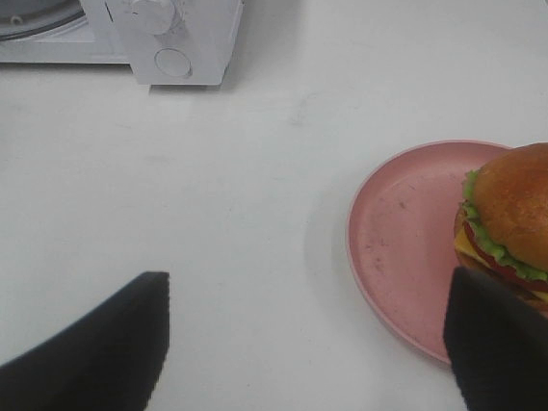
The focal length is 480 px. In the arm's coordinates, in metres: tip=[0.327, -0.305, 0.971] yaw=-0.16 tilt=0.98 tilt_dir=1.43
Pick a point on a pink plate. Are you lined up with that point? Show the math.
Pink plate: pixel (404, 246)
Going straight down, the gripper lands: below the image
Gap right in the image ≈ 0.079 m
Gap up in the image ≈ 0.137 m
Image right, in the arm's axes = (cos(yaw), sin(yaw)) = (cos(-0.16), sin(-0.16)) = (0.987, -0.159)
Image up, in the arm's axes = (-sin(yaw), cos(yaw)) = (0.159, 0.987)
Move = gap right × image right + gap up × image up = 0.079 × (0.987, -0.159) + 0.137 × (0.159, 0.987) = (0.100, 0.123) m
Target = tip + move = (0.327, -0.305) + (0.100, 0.123) = (0.427, -0.182) m
Distance to move = √(0.100² + 0.123²) = 0.159 m
Lined up (within 0.02 m)? 0.159 ≥ 0.02, so no
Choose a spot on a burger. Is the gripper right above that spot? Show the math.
Burger: pixel (539, 223)
Going straight down, the gripper lands: below the image
Gap right in the image ≈ 0.147 m
Gap up in the image ≈ 0.108 m
Image right, in the arm's axes = (cos(yaw), sin(yaw)) = (cos(-0.16), sin(-0.16)) = (0.987, -0.159)
Image up, in the arm's axes = (-sin(yaw), cos(yaw)) = (0.159, 0.987)
Move = gap right × image right + gap up × image up = 0.147 × (0.987, -0.159) + 0.108 × (0.159, 0.987) = (0.162, 0.083) m
Target = tip + move = (0.327, -0.305) + (0.162, 0.083) = (0.489, -0.222) m
Distance to move = √(0.162² + 0.083²) = 0.182 m
Lined up (within 0.02 m)? 0.182 ≥ 0.02, so no
